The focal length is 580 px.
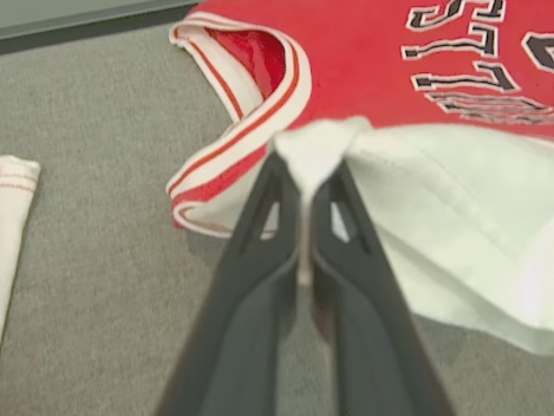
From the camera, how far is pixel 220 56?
1.122 feet

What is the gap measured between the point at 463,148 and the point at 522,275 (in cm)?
3.7

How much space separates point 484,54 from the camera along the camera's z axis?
33.2cm

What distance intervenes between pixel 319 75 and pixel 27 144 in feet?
0.542

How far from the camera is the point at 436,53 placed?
332 mm

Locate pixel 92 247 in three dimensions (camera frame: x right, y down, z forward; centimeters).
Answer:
(-9.1, 1.9, 29.2)

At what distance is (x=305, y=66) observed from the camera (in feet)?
1.030

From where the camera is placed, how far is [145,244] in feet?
0.964

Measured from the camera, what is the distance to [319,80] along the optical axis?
31.7 cm

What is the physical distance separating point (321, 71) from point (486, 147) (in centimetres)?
19.9

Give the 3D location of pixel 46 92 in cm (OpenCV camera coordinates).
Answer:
(-13.4, -6.7, 33.0)

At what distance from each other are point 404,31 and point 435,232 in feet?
0.791

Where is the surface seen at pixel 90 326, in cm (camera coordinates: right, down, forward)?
(-8.7, 5.5, 27.9)

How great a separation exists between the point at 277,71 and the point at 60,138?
0.414 ft

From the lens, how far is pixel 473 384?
0.278 m

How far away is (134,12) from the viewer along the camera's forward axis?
2.257 ft

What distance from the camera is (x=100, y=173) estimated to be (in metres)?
0.307

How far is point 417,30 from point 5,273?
0.870 ft
